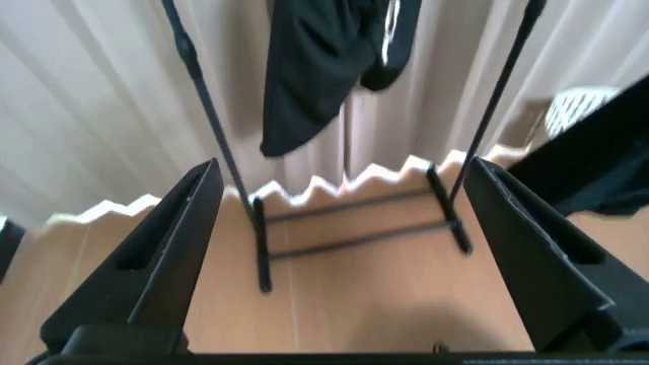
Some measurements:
[request] In three-dimensional space, how far apart are the spot at pixel (x=29, y=29) and the spot at pixel (x=398, y=94)? Give it in millimeters. Number only.
[reply] 996
[request] Which is closer: the spot at pixel (x=39, y=17), the spot at pixel (x=582, y=95)?
[reply] spot at pixel (x=39, y=17)
[request] What's the camera depth reading for the spot at pixel (x=342, y=327)? Give it in millimeters. Number only.
[reply] 1109
